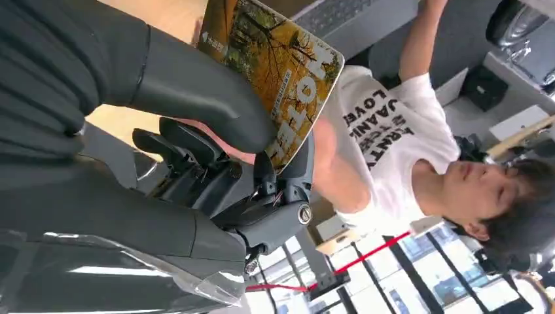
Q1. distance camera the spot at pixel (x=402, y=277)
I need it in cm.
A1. around 392.3 centimetres

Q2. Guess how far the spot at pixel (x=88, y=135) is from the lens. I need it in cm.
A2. around 122.0 centimetres

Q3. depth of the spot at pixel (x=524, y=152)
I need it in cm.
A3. around 229.6 centimetres

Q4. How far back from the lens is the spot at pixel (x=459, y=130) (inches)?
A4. around 103.9 inches

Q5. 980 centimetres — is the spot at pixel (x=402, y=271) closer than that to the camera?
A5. yes

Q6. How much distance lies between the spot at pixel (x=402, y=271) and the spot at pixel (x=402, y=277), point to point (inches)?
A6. around 2.7 inches

